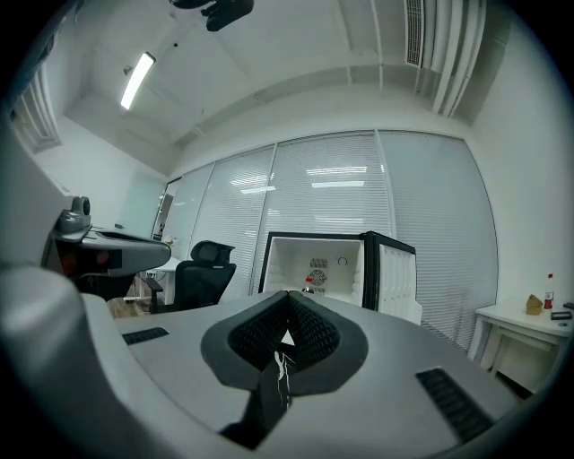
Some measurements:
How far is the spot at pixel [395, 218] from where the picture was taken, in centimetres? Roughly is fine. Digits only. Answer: 83
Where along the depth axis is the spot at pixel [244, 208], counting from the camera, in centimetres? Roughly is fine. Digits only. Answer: 139
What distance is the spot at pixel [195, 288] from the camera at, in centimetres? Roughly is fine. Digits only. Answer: 77
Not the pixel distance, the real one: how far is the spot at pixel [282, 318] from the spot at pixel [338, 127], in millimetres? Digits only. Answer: 1657
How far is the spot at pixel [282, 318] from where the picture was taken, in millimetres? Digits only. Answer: 89
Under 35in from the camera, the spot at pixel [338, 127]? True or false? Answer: false
